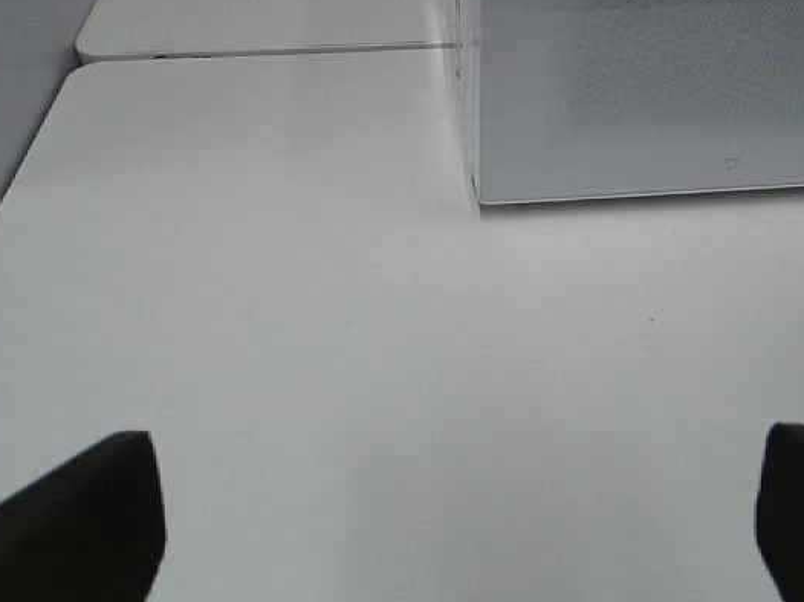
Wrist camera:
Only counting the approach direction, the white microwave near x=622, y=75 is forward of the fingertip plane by 14.3 inches.
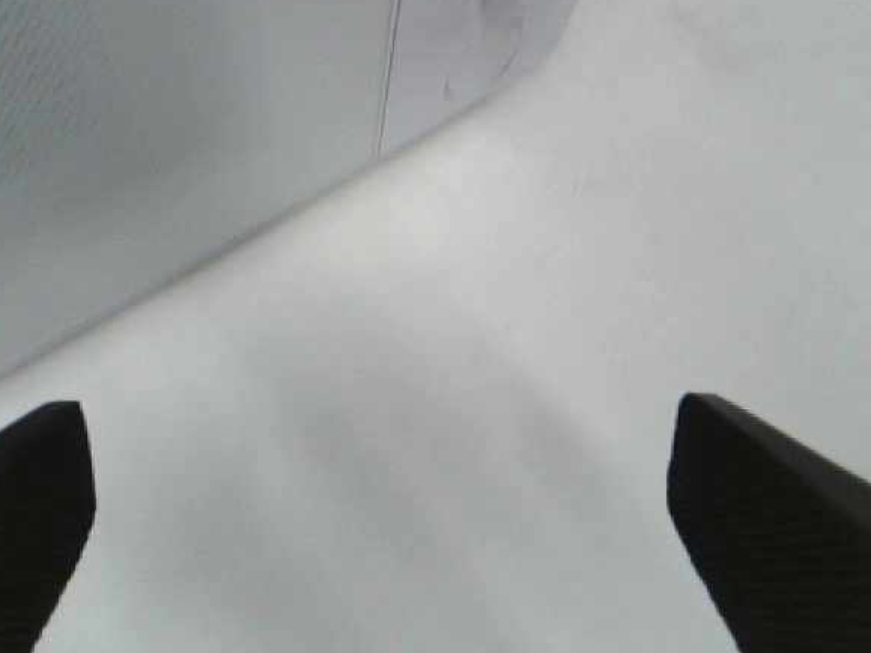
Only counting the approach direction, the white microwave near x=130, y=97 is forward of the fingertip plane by 2.6 inches.
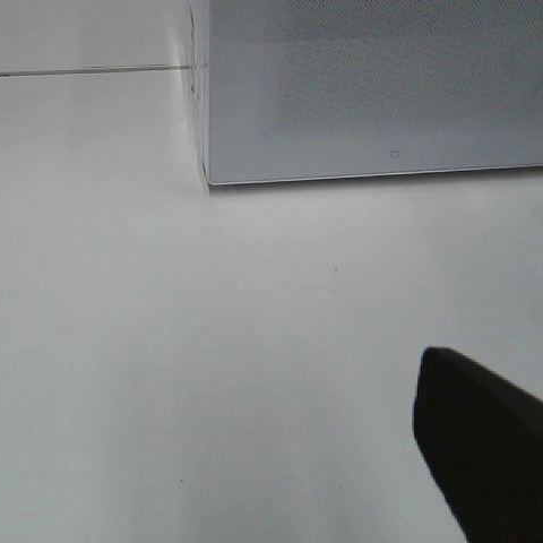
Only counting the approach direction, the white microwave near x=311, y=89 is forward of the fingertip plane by 14.4 inches.
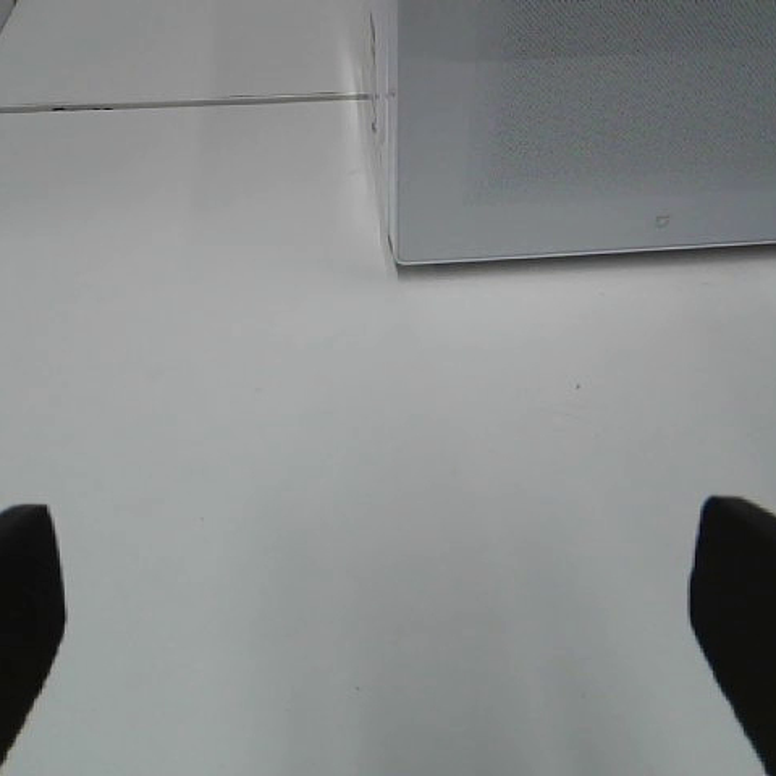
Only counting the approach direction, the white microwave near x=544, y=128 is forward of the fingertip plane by 14.4 inches.
